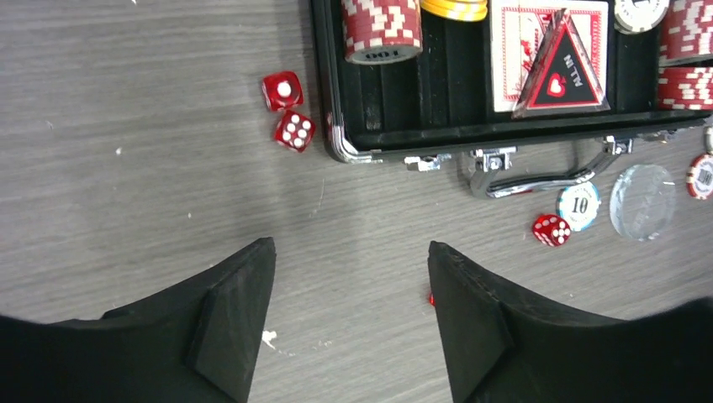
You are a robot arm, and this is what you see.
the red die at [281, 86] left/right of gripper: Left
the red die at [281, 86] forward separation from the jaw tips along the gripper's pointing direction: 8.1cm
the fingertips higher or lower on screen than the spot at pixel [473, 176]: Lower
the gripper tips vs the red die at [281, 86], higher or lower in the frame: Lower
